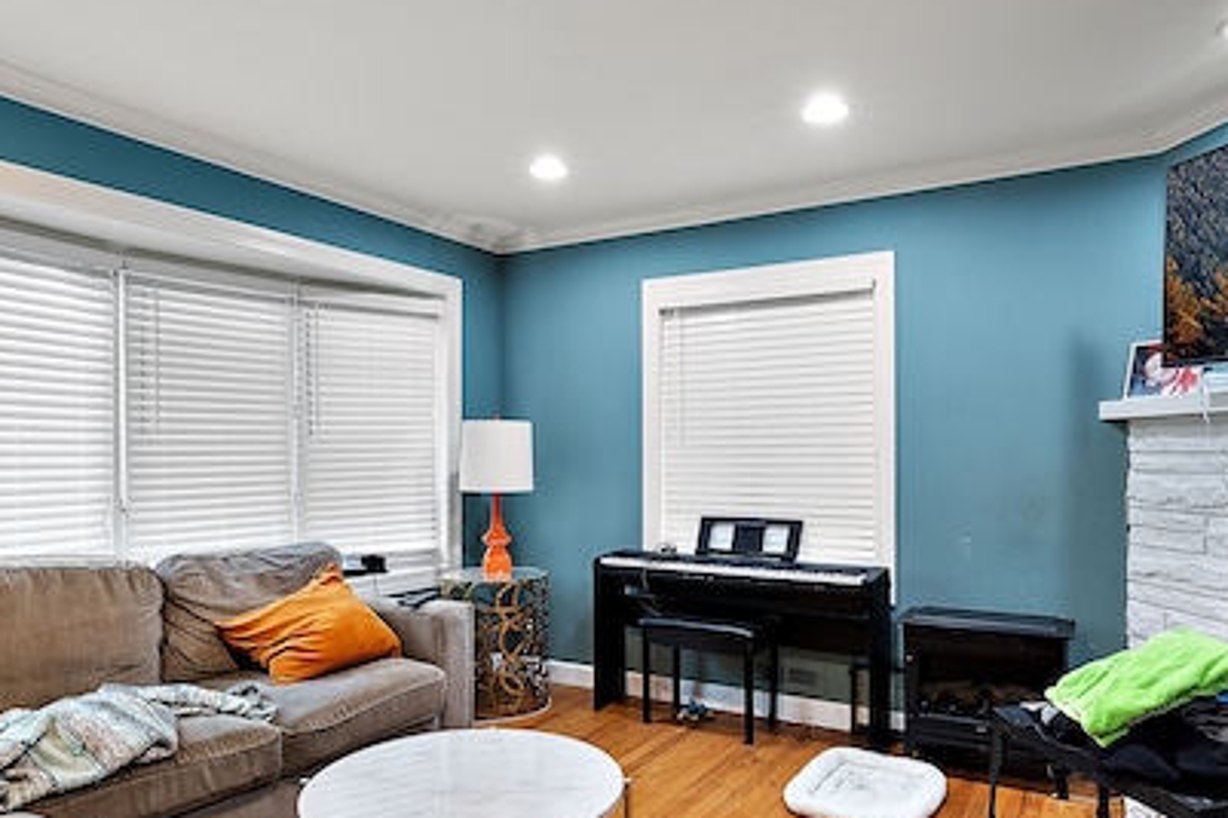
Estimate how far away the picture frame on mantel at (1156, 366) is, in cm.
308.8
